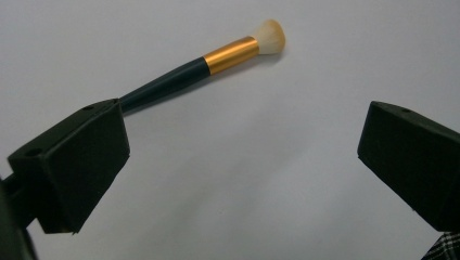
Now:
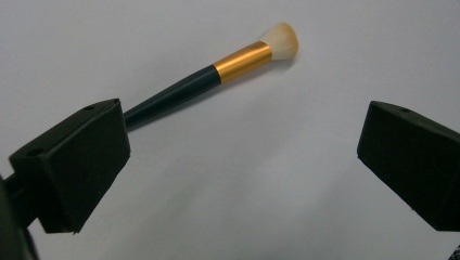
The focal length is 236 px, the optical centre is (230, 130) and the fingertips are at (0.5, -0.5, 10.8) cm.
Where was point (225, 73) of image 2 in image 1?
[214, 65]
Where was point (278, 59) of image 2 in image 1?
[266, 53]
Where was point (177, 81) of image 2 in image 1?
[168, 72]
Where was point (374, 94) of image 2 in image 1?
[363, 88]
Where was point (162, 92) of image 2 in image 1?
[153, 81]
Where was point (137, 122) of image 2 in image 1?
[128, 109]
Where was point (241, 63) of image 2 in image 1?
[229, 55]
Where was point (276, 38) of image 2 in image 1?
[262, 33]
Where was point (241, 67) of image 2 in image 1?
[229, 59]
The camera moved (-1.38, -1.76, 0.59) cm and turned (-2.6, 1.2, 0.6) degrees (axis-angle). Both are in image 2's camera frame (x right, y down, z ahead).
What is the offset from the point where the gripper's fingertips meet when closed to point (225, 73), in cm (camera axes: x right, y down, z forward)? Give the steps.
Match in image 1: (214, 65)
Lens distortion: small
Corrected for the turn = (214, 65) rotated by (2.6, -1.2, -0.6) degrees = (208, 53)
Parallax in y = 53 − 73 = -20 px
Pixels from centre = 53 − 130 = -77 px
Depth = (focal length × move down − pixels from centre × move ahead) / parallax = (236 × (-1.76) − (-77) × 0.59) / (-20) = (-415.36 − (-45.43)) / (-20) = -369.93 / (-20) = 18.5 cm
Right of the camera = (x − centre x) × depth / focal length = (225 − 230) × 18.5 / 236 = -0.4 cm
Down from the camera = (y − centre y) × depth / focal length = (73 − 130) × 18.5 / 236 = -4.5 cm
Offset = (right, down, depth) − fingertips = (-0.4, -4.5, 18.5) − (0.5, -0.5, 10.8) = (-0.9, -4.0, 7.7) cm
Between the fingers? no
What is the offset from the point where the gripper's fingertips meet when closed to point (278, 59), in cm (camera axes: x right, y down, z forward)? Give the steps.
Match in image 1: (266, 53)
Lens distortion: small
Corrected for the turn = (266, 53) rotated by (2.6, -1.2, -0.6) degrees = (261, 41)
Parallax in y = 41 − 59 = -18 px
Pixels from centre = 41 − 130 = -89 px
Depth = (focal length × move down − pixels from centre × move ahead) / parallax = (236 × (-1.76) − (-89) × 0.59) / (-18) = (-415.36 − (-52.51)) / (-18) = -362.85 / (-18) = 20.2 cm
Right of the camera = (x − centre x) × depth / focal length = (278 − 230) × 20.2 / 236 = 4.1 cm
Down from the camera = (y − centre y) × depth / focal length = (59 − 130) × 20.2 / 236 = -6.1 cm
Offset = (right, down, depth) − fingertips = (4.1, -6.1, 20.2) − (0.5, -0.5, 10.8) = (3.6, -5.6, 9.4) cm
Between the fingers? no
